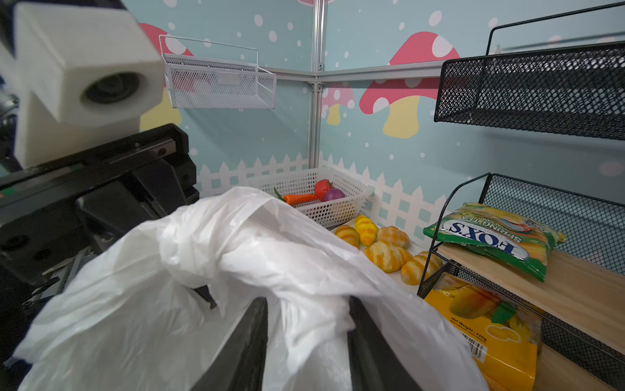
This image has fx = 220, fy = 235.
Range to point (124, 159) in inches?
About 5 inches.
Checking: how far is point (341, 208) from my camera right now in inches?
Somewhere near 25 inches.
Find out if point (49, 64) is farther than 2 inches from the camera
Yes
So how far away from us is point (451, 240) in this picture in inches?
Approximately 12 inches.
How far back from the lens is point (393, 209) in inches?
26 inches or so.
